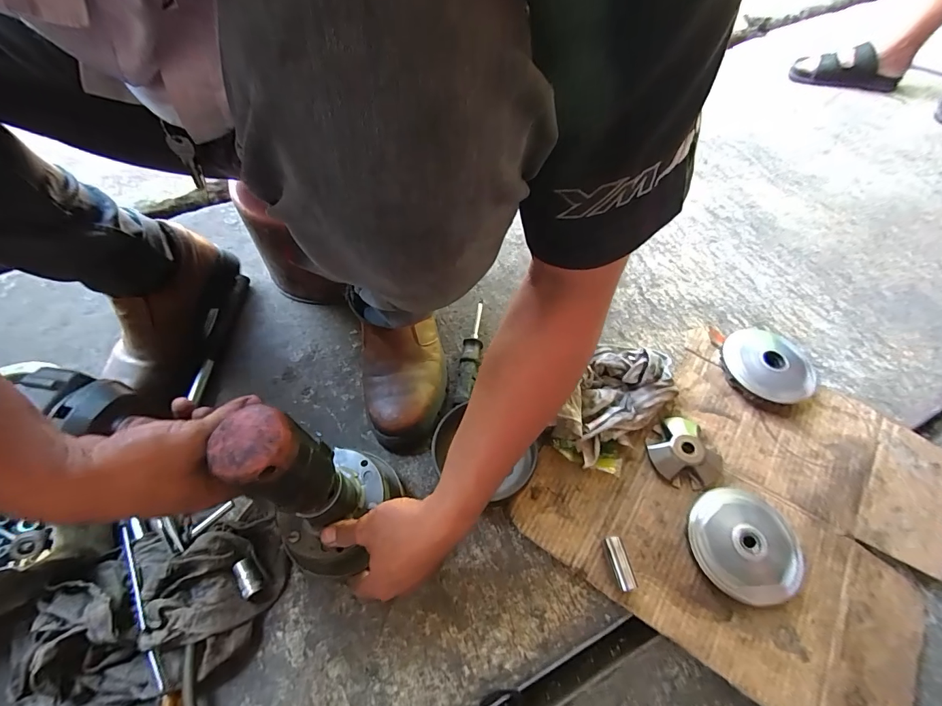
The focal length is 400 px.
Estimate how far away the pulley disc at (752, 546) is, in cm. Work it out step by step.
Opposite edges: (744, 490), (744, 604)
Real size across the view ≈ 12.4 cm
Size in pixels = 604 − 490 = 114 px
Depth = focal length × real size / size in pixels = 400 × 12.4 / 114 = 43.5 cm
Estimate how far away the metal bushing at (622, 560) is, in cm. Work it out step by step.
Opposite edges: (610, 535), (629, 592)
Real size across the view ≈ 6.4 cm
Size in pixels = √((629 − 610)² + (592 − 535)²) = 60 px
Depth = focal length × real size / size in pixels = 400 × 6.4 / 60 = 42.7 cm
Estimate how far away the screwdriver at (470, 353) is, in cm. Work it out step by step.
Opposite edges: (483, 301), (456, 405)
Real size across the view ≈ 15.6 cm
Size in pixels = √((483 − 456)² + (405 − 301)²) = 107 px
Depth = focal length × real size / size in pixels = 400 × 15.6 / 107 = 58.3 cm
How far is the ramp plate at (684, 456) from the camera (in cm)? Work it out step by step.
Opposite edges: (647, 456), (721, 456)
Real size across the view ≈ 9.1 cm
Size in pixels = 721 − 647 = 74 px
Depth = focal length × real size / size in pixels = 400 × 9.1 / 74 = 49.2 cm
